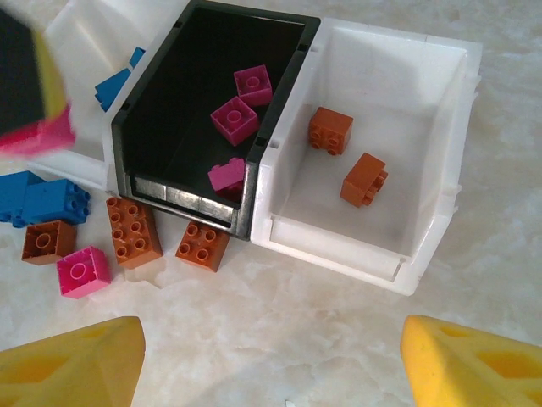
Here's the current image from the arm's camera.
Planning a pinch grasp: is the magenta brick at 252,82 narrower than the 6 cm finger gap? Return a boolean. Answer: true
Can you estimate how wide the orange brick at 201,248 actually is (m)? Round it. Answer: 0.04
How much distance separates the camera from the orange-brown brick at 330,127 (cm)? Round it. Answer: 28
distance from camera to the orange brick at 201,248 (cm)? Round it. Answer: 27
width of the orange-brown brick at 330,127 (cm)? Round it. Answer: 4
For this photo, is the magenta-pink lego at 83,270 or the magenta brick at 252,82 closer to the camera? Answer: magenta-pink lego
